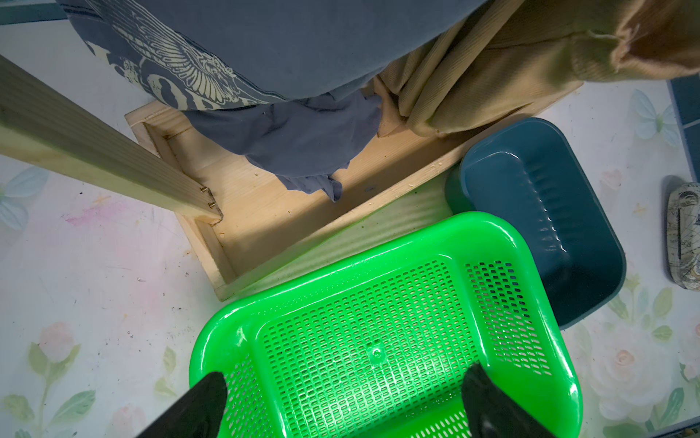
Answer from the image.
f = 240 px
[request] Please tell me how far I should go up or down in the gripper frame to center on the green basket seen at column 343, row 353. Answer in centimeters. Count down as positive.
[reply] 19.6
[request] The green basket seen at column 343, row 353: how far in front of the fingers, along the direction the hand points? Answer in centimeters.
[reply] 16.7
